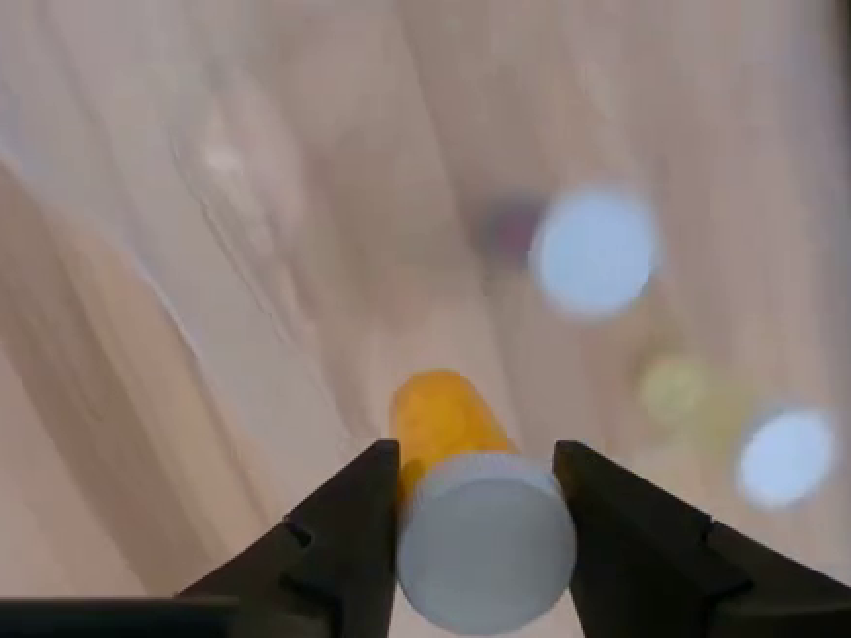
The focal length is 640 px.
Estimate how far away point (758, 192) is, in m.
0.206
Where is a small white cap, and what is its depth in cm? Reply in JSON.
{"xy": [787, 458], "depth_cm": 19.8}
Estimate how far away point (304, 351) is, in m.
0.203
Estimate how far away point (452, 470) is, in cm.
9.2
